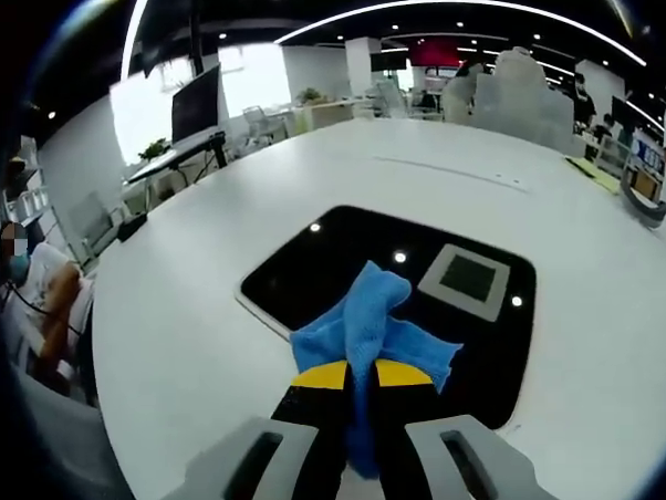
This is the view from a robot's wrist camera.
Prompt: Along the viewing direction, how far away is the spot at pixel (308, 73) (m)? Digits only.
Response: 4.526

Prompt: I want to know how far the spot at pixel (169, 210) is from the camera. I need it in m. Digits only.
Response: 0.438

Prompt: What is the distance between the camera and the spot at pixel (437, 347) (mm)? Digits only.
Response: 111

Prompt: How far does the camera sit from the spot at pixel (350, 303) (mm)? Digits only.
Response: 133

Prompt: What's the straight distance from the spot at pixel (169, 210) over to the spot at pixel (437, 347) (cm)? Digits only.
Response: 56.4

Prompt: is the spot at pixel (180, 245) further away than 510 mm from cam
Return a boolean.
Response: False

